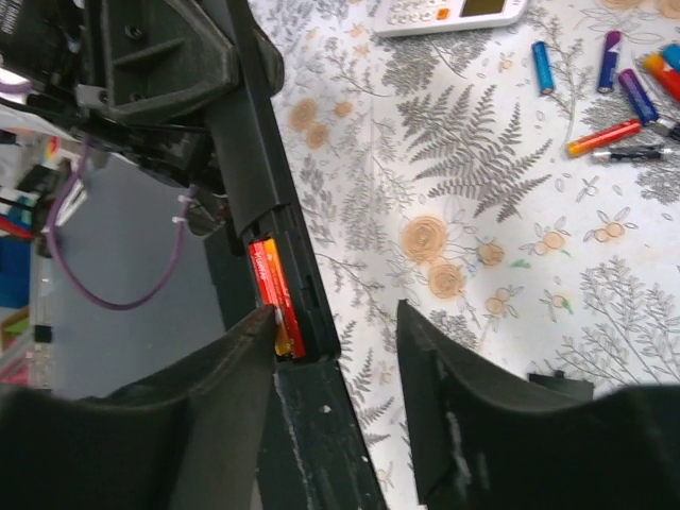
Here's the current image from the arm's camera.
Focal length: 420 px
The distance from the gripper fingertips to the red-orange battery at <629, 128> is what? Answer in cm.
25.1
